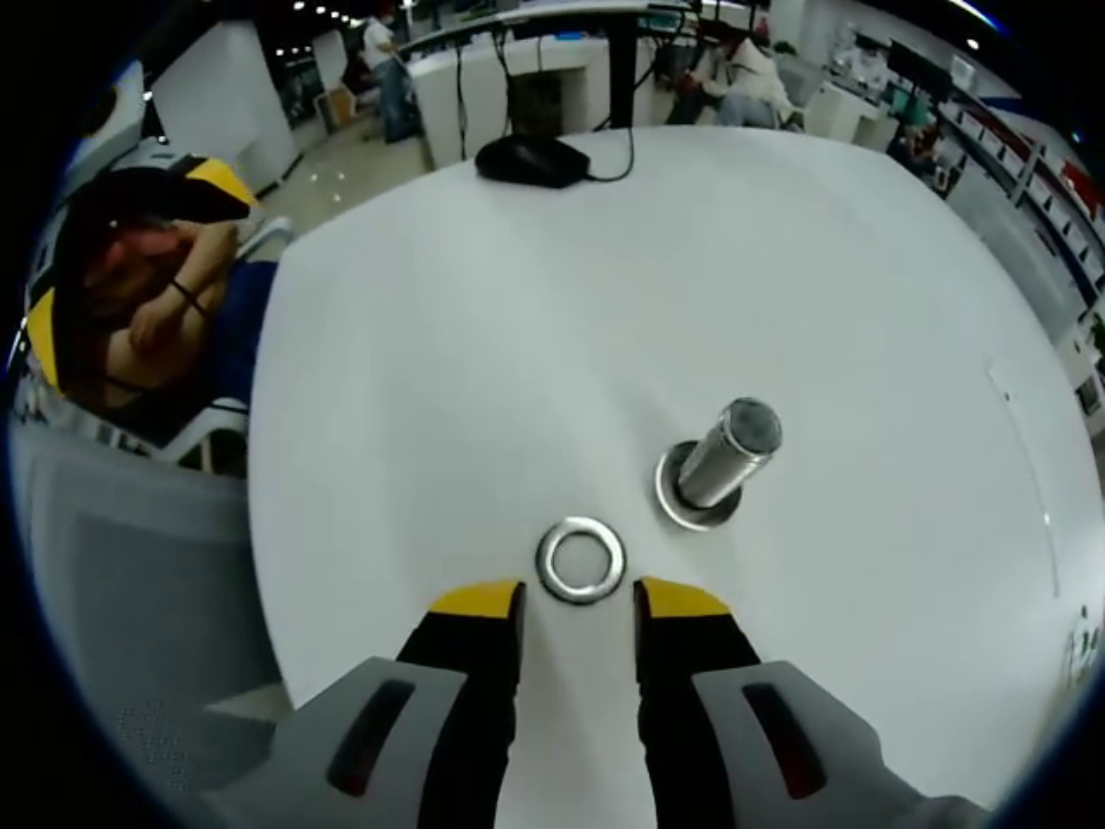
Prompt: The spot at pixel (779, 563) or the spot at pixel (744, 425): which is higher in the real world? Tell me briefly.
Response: The one that's higher is the spot at pixel (744, 425).

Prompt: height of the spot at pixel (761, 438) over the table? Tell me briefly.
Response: Relative to the table, the height of the spot at pixel (761, 438) is 2.6 in.

